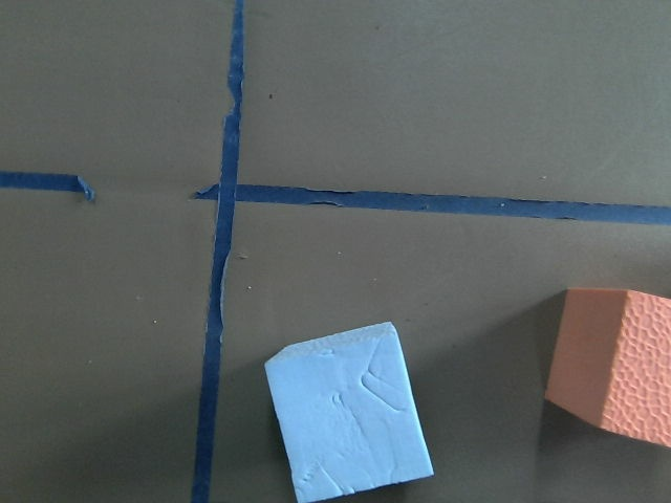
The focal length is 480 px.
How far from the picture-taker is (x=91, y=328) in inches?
10.87

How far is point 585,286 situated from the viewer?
260 mm

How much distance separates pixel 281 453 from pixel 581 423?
0.160 metres

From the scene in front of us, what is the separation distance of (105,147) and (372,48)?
6.51 inches

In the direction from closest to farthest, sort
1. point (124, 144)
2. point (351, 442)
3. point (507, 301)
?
point (351, 442)
point (507, 301)
point (124, 144)

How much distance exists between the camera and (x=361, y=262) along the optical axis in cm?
26.9

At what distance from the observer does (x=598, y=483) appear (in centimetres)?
25.3

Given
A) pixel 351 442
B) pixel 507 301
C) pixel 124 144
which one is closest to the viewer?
pixel 351 442

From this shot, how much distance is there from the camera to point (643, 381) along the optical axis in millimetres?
197

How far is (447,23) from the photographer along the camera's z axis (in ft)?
0.906

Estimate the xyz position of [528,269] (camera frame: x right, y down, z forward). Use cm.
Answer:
(10.4, 1.1, 26.3)

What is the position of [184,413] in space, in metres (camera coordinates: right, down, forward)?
(-0.085, 0.091, 0.269)

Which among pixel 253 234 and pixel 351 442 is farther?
pixel 253 234

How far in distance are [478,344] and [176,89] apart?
224 mm

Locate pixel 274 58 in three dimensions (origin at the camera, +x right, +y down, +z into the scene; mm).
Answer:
(-36, -111, 281)

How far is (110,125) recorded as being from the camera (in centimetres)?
28.4

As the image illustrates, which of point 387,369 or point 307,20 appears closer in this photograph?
point 387,369

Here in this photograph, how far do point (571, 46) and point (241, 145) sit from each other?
7.64 inches

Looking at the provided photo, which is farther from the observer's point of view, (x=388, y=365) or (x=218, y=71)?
(x=218, y=71)

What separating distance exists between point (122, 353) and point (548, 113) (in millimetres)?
274

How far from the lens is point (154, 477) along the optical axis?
268 mm

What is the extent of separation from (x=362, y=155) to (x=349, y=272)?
0.219 feet

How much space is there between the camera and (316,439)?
0.677ft
